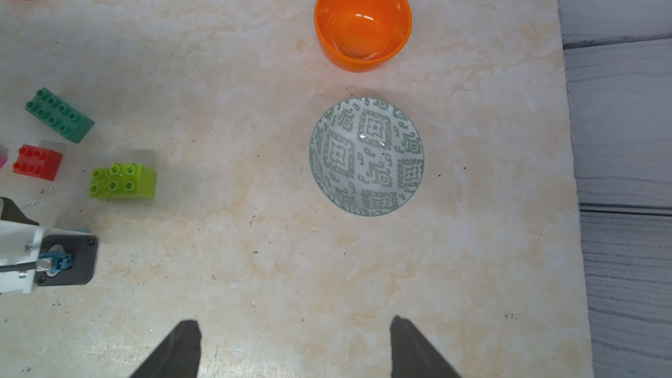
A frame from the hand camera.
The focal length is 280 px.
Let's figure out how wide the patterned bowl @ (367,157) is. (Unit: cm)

11.6 cm.

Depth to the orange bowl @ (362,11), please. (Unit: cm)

34.6 cm.

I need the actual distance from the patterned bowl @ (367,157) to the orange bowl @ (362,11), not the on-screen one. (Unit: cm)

16.8 cm.

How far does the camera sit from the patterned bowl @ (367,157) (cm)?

32.1 cm.

